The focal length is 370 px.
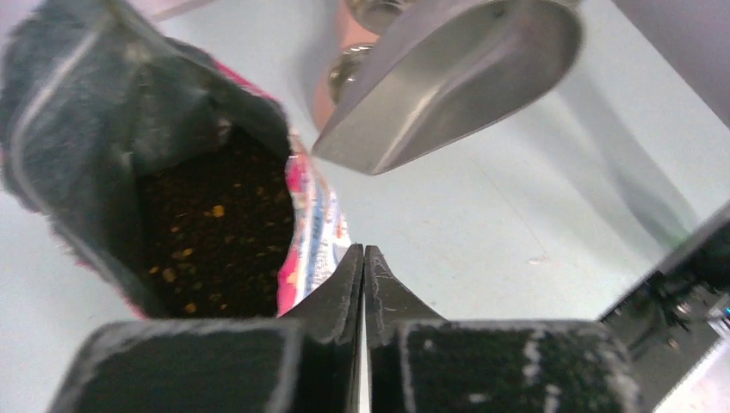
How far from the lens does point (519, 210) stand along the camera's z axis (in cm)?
53.6

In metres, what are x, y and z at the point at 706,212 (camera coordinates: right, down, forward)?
(0.535, 0.009, 0.578)

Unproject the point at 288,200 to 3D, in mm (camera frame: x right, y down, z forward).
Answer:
(-83, -7, 390)

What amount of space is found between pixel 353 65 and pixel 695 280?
0.576 m

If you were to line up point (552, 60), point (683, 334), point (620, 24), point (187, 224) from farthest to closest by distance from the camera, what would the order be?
1. point (620, 24)
2. point (683, 334)
3. point (187, 224)
4. point (552, 60)

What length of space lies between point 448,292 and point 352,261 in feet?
1.297

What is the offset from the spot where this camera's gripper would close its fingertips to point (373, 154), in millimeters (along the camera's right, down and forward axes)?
(6, -49, 69)

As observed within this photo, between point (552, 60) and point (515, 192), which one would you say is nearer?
point (552, 60)

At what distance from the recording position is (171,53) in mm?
235

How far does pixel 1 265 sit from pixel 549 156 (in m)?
0.738

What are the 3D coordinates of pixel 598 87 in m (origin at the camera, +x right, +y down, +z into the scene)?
(0.390, -0.203, 0.619)

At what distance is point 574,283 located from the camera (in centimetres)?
51.6

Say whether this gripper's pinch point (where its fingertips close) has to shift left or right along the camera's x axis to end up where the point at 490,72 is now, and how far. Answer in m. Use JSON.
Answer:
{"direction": "right", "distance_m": 0.064}

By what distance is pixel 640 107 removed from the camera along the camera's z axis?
62.0cm

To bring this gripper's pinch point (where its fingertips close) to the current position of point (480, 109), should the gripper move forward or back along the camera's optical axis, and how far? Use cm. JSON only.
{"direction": "forward", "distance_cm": 4.7}

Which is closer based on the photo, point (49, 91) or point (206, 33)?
point (49, 91)

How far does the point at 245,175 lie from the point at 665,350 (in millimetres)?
592

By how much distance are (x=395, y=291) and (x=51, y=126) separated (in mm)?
220

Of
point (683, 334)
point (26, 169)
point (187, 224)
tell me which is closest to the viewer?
point (26, 169)

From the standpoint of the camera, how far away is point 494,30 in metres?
0.168

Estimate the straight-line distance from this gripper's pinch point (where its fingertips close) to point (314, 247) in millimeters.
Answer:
84

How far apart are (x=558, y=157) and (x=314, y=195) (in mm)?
485

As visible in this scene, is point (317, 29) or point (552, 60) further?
point (317, 29)

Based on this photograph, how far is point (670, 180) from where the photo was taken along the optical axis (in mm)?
587

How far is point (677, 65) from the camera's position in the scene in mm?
666

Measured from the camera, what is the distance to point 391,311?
0.082 metres

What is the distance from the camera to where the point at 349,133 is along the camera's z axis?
201mm
